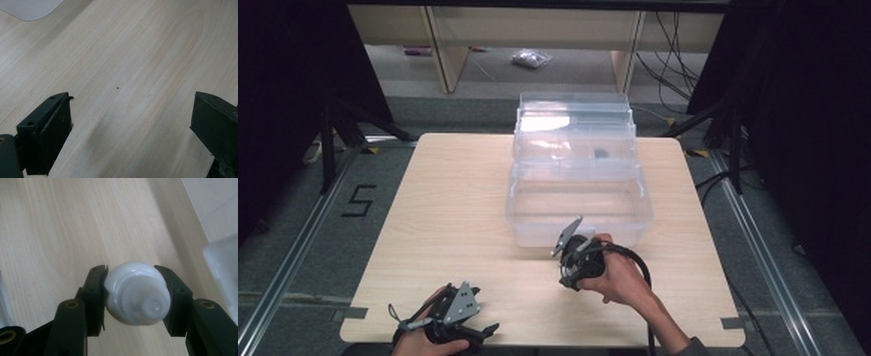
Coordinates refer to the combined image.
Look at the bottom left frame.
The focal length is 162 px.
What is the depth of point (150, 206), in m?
0.170
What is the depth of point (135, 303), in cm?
7.1
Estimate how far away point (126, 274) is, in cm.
8.2
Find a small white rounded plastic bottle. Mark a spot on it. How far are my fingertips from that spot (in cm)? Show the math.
Where the fingertips would meet: at (126, 279), depth ≈ 11.2 cm
Small white rounded plastic bottle: at (137, 292), depth ≈ 7.1 cm
Ahead = object depth - fingertip depth = 7.1 - 11.2 = -4.1 cm
Right of the fingertips ≈ 0.1 cm
Down from the fingertips ≈ 0.3 cm
Distance = sqrt(ahead^2 + right^2 + down^2) = sqrt((-4.1)^2 + 0.1^2 + 0.3^2) = 4.1 cm
